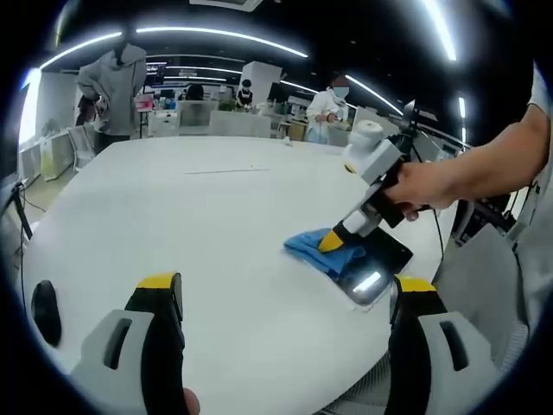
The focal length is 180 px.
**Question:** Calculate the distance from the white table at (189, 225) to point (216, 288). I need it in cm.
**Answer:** 17.0

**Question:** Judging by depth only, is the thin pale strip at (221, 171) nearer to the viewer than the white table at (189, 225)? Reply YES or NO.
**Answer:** NO.

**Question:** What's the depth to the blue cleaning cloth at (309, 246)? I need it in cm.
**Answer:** 30.3

